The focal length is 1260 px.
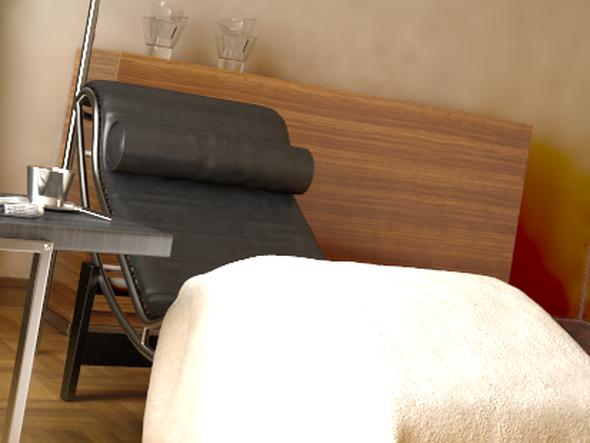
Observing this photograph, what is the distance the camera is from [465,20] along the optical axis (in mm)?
5079

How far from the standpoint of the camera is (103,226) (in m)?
2.46

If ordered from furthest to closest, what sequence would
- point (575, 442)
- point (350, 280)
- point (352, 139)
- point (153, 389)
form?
point (352, 139)
point (153, 389)
point (350, 280)
point (575, 442)

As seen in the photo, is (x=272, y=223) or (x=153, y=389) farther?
(x=272, y=223)

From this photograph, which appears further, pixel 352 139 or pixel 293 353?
pixel 352 139

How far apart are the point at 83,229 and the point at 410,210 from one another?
2.32 m

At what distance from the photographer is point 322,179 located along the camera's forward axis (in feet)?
14.3

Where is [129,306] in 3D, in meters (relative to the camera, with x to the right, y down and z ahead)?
(-0.52, 0.26, 4.10)

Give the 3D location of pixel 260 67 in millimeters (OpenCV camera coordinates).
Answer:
(-128, -570, 4679)

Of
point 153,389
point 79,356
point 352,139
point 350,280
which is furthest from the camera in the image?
point 352,139

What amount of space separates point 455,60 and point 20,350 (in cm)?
311

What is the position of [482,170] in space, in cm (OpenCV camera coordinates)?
(70, -19, 468)

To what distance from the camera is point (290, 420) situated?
7.44 ft

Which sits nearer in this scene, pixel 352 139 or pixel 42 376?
pixel 42 376

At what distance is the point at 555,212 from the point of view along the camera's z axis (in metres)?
5.44

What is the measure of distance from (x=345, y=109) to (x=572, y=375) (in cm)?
214

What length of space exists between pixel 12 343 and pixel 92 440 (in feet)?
3.15

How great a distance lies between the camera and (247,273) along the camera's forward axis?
8.09 ft

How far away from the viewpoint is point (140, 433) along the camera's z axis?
3041 millimetres

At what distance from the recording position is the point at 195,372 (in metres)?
2.60

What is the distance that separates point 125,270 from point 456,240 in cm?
190

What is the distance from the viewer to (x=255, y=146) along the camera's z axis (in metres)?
3.39

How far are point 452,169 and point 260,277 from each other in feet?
7.56
